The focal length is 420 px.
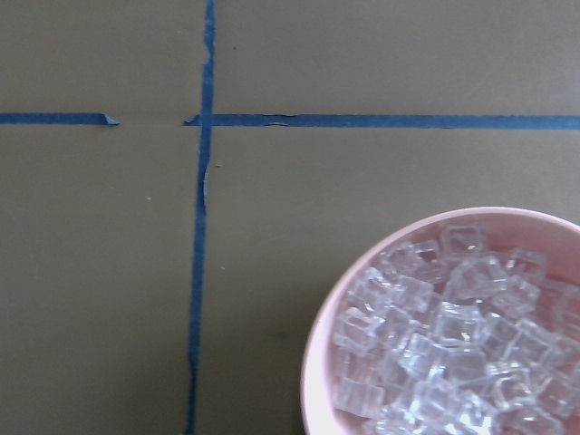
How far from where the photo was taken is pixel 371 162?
331 mm

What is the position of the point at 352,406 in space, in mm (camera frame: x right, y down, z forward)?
(41, 128, 281)

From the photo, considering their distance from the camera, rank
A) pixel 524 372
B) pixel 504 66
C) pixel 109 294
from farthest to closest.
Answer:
pixel 109 294
pixel 504 66
pixel 524 372

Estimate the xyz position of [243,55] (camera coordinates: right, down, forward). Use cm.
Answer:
(-3.9, -13.0, 33.9)

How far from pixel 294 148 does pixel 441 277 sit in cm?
14.8

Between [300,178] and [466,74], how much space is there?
15.1cm

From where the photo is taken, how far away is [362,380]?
0.932 feet

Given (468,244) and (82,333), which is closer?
(468,244)

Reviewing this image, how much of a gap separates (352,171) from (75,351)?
0.28 metres

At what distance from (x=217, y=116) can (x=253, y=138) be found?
35 mm

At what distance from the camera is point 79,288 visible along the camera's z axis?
35.5 centimetres

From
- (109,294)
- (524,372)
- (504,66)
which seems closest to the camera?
(524,372)

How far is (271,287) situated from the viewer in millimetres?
339

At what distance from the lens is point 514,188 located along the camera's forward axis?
1.052ft

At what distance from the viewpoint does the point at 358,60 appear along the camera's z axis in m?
0.33

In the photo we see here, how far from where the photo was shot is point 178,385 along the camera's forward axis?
0.35 metres

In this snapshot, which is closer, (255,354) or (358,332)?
(358,332)

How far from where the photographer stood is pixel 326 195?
1.097 feet

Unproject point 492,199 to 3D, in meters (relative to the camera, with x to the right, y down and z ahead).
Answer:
(0.155, -0.013, 0.322)

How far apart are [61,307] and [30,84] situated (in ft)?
0.63

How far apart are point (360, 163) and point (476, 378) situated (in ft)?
0.56

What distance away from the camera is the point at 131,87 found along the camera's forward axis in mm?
348
